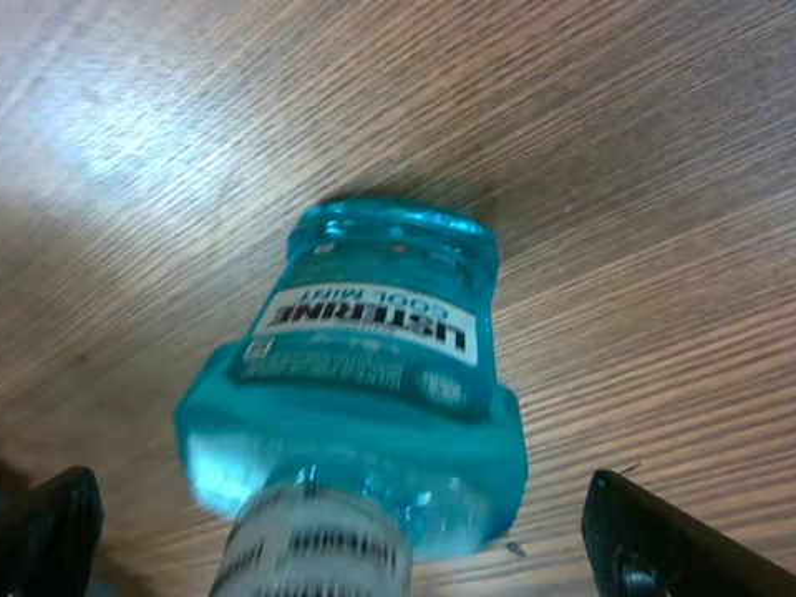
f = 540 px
### how much do i slide the jaws over and up or down so they're lined up on the blue mouthwash bottle
That's 0.2 centimeters right and 0.7 centimeters up.

### Looking at this photo, what's the depth of the blue mouthwash bottle?
The camera is 9.9 centimeters from the blue mouthwash bottle.

